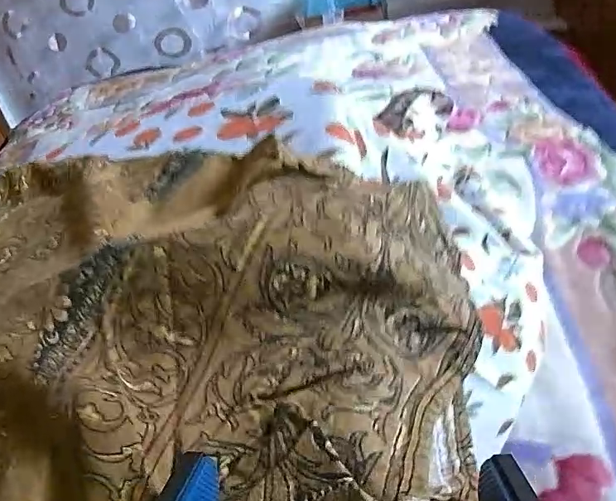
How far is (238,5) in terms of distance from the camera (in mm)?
1915

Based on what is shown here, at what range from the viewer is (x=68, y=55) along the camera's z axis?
1.975 meters

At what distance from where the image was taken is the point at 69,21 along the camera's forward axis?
1889 millimetres

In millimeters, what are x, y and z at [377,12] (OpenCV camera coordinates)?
(231, -869, 1758)

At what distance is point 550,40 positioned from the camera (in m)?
1.019

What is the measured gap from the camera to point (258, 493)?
0.118m

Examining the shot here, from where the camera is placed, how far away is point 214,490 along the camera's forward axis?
0.104 m

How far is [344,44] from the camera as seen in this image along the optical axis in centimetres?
118.7

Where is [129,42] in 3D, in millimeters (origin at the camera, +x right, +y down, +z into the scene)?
(-731, -875, 1967)

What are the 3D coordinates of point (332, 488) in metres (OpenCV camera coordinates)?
(0.005, 0.055, 0.114)

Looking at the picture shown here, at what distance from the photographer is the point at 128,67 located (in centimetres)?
202.7

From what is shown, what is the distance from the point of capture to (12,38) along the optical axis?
6.241 feet
